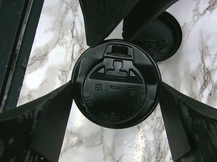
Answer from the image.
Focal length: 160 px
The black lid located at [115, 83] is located 0.006 m from the end effector's fingertips.
